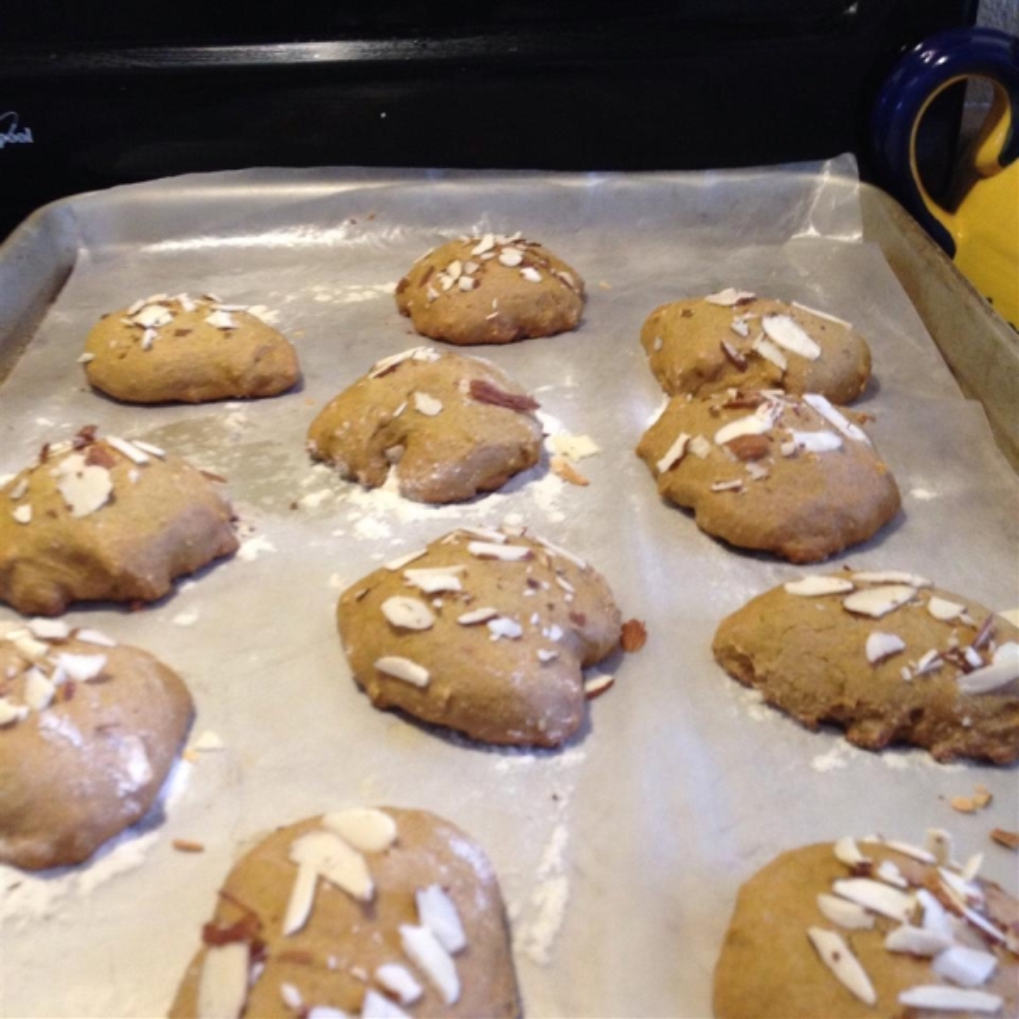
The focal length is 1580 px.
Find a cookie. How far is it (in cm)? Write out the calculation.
Location: (357, 926)
Edges: (204, 943), (503, 909)
Apparent span = sqrt((503 - 204)^2 + (943 - 909)^2) = 301 px
Physical span ≈ 5.8 cm
Distance = focal length * physical span / apparent span = 1580 * 5.8 / 301 = 30.4 cm
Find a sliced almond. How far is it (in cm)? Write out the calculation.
Location: (875, 897)
Edges: (836, 882), (911, 911)
Apparent span = sqrt((911 - 836)^2 + (911 - 882)^2) = 80 px
Physical span ≈ 1.6 cm
Distance = focal length * physical span / apparent span = 1580 * 1.6 / 80 = 31.6 cm
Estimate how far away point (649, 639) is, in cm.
39.1
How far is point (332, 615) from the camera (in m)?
0.398
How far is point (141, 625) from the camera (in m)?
0.396
